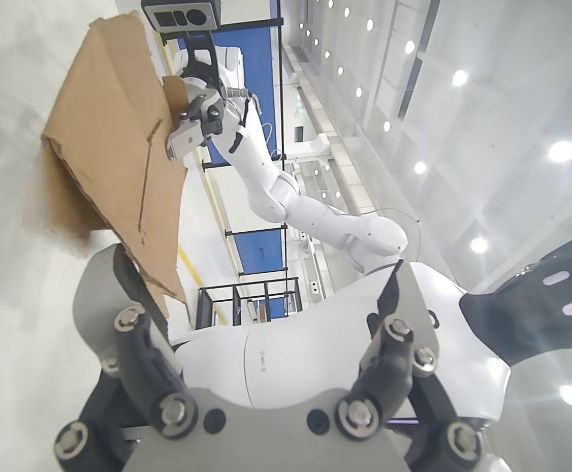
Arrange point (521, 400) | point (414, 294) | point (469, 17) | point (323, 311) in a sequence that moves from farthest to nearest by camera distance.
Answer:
1. point (469, 17)
2. point (521, 400)
3. point (323, 311)
4. point (414, 294)

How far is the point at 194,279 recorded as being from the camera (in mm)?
2530

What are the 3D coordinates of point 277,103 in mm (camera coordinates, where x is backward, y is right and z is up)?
(-3563, -121, 1895)

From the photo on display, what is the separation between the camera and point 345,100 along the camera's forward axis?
257.62 inches

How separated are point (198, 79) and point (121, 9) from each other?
7.197 ft

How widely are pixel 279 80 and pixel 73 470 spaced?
3.395 metres

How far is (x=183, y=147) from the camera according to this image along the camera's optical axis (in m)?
0.228

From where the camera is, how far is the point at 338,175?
6.531 m

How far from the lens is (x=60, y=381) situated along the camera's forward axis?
0.719ft

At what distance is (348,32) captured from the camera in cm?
588.6

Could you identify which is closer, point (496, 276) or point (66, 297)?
point (66, 297)

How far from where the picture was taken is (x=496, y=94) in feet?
10.984

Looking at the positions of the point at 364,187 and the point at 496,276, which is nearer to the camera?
the point at 496,276

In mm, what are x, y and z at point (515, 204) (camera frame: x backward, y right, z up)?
(-3404, 3180, 441)

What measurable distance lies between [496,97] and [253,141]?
14.743 feet

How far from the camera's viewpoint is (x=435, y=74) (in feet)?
13.666

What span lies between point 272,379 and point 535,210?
14.205 feet

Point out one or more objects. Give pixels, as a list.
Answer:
- carton (112, 146)
